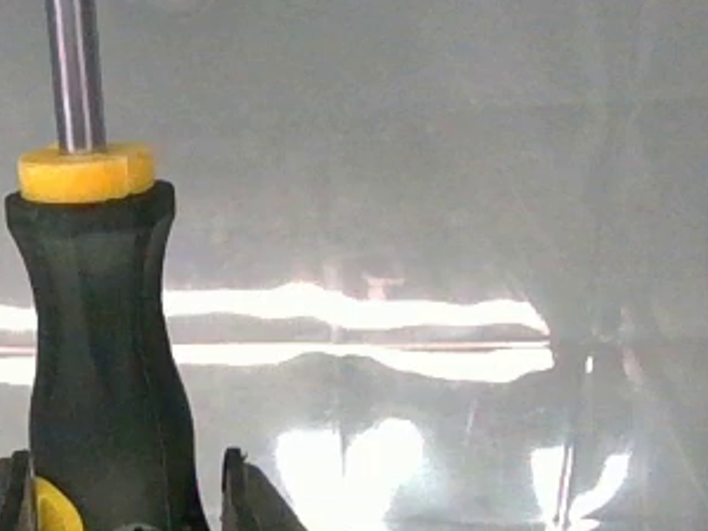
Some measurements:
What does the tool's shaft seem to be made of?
Shiny metal

Which one is closer to the lens, point column 466, row 208 or point column 661, row 475, in this image?
Point column 466, row 208.

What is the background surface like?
It is a smooth, shiny grey surface with bright white reflections.

When you look at this photo, can you tell me which of the two, the screwdriver seen at column 107, row 390 or point column 392, row 341, is positioned farther away from the camera that took it?
Point column 392, row 341.

how about point column 38, row 154, is it farther than 9.8 in from the camera
No.

From this vantage point, how far off is point column 371, row 369?
8.7 in.

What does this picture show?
A tool that looks like a screwdriver, with a dark and yellow handle, is at the left in front of a shiny grey surface, with dark gripper tips at the bottom edge.

